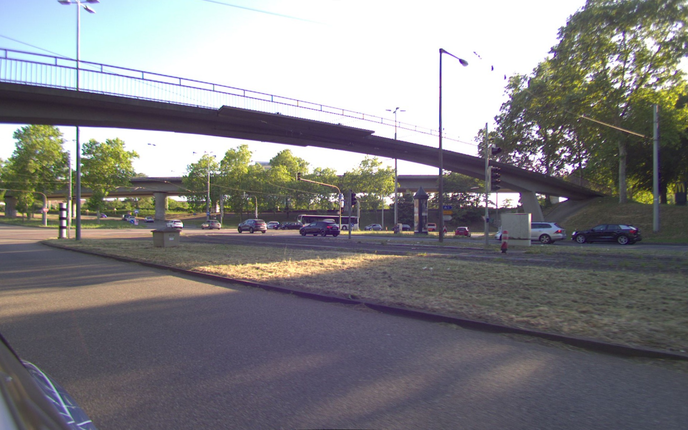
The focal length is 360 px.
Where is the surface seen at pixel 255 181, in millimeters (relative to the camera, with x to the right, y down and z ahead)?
(-17769, -6684, 76243)

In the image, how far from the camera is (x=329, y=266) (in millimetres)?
10542

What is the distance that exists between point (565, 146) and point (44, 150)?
79439mm

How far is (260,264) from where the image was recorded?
11.1 m

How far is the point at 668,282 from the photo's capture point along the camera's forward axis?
23.3 ft

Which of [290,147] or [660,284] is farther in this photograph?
[290,147]

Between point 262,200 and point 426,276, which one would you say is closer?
point 426,276

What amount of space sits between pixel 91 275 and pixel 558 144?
1938 inches

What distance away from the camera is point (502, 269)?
951cm

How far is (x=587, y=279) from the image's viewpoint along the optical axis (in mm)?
7632

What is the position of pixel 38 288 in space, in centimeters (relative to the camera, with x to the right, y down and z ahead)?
(-685, 167, 815)

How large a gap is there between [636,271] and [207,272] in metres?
10.9

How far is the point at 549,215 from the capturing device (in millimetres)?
42568

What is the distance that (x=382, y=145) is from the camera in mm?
22897

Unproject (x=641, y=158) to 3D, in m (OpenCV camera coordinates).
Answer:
(36.93, -6.49, 43.63)

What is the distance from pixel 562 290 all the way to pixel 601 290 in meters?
0.77

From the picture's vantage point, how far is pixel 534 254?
48.0 ft

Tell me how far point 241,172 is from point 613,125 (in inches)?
2547

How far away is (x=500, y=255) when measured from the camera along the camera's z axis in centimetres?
1405

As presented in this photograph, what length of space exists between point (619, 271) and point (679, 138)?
32.9m

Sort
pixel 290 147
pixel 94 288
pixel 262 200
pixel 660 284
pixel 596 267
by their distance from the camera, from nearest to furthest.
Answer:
1. pixel 660 284
2. pixel 94 288
3. pixel 596 267
4. pixel 290 147
5. pixel 262 200

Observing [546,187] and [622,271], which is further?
[546,187]

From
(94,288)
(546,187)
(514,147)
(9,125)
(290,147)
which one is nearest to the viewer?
(94,288)
